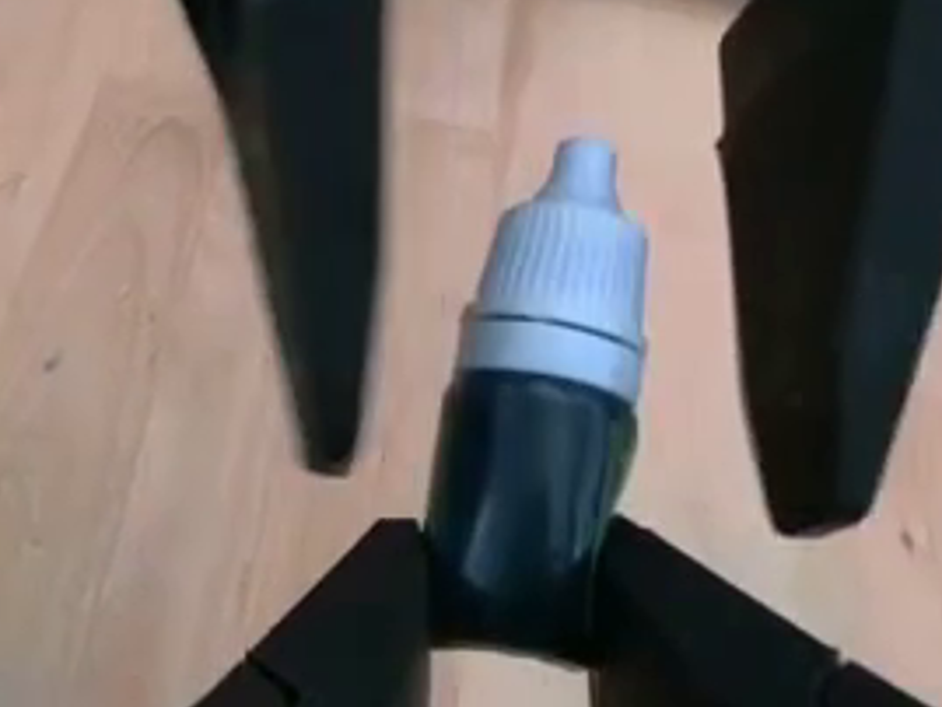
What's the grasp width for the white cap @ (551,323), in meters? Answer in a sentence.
Edge to edge, the white cap @ (551,323) spans 0.014 m.

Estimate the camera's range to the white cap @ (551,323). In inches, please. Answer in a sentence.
The camera sees the white cap @ (551,323) at a depth of 3.9 in.

